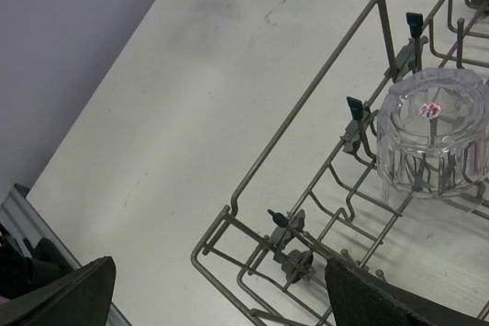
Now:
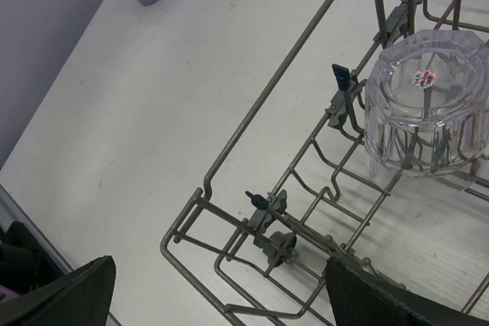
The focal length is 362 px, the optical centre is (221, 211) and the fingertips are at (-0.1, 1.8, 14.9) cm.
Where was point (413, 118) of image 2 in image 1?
[420, 145]
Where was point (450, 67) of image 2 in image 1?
[453, 100]
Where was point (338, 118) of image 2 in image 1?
[352, 144]
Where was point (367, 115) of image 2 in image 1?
[379, 142]
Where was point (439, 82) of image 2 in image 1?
[445, 113]
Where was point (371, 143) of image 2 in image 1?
[382, 167]
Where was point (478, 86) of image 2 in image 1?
[478, 117]
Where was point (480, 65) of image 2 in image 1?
[479, 99]
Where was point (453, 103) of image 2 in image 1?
[457, 132]
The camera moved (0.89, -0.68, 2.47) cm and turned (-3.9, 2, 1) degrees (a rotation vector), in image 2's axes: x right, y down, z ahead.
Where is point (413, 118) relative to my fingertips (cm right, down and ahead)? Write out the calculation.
Same point in image 1: (420, 145)
Lens distortion: small
Without the rotation = (420, 145) rotated by (3.9, -2, -1) degrees = (405, 117)
Shift in x = 405 - 413 = -8 px, too small to triangulate
Estimated depth ≈ 20.1 cm
Right of the camera = (x - centre x) × depth / focal length = (413 - 221) × 20.1 / 362 = 10.7 cm
Down from the camera = (y - centre y) × depth / focal length = (118 - 211) × 20.1 / 362 = -5.2 cm
From the fingertips = (right, down, depth) - fingertips = (10.7, -5.2, 20.1) - (-0.1, 1.8, 14.9) = (10.8, -7.0, 5.2) cm
Is that point where the fingertips would close? no
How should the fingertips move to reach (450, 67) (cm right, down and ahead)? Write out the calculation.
Same point in image 1: (453, 100)
Lens distortion: small, but the point shifts too little to triangulate reliably
Estimated depth ≈ 19.7 cm
Right of the camera ≈ 12.6 cm
Down from the camera ≈ -7.9 cm
From the fingertips = (right, down, depth) - fingertips = (12.6, -7.9, 19.7) - (-0.1, 1.8, 14.9) = (12.7, -9.7, 4.8) cm
Is that point where the fingertips would close? no
